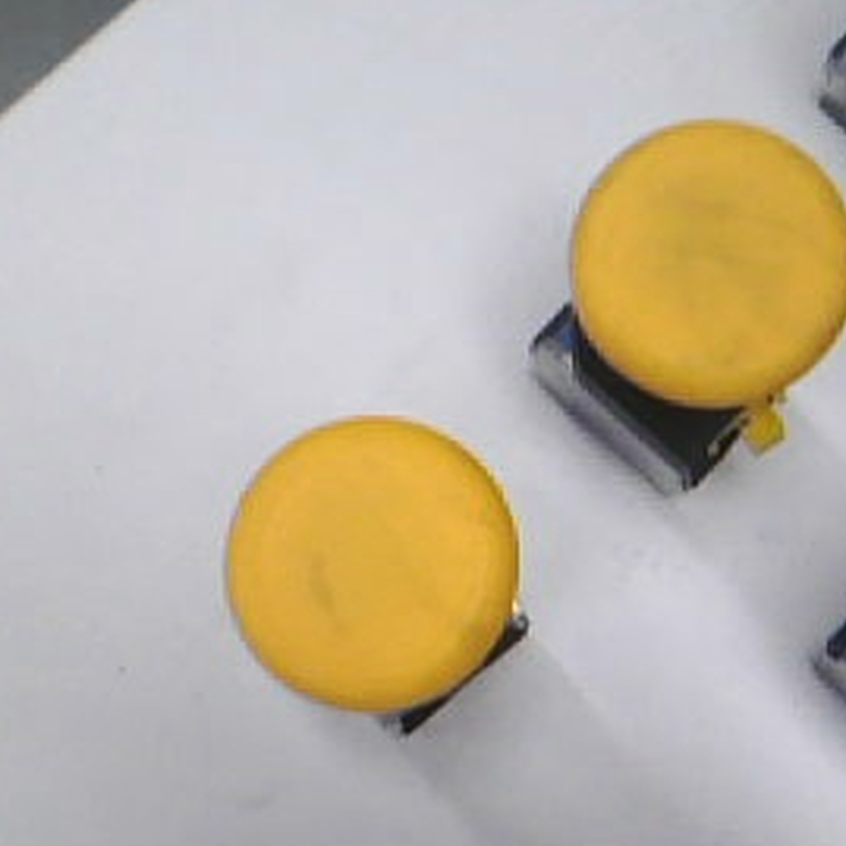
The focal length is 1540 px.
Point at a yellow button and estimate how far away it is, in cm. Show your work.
Location: (712, 259)
Endpoints: (715, 124), (715, 407)
Size in the image = 407 - 124 = 283 px
Physical size ≈ 3.8 cm
Depth = focal length × physical size / size in the image = 1540 × 3.8 / 283 = 20.7 cm
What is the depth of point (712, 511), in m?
0.272
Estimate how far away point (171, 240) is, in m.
0.278
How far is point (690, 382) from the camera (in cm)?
20.0
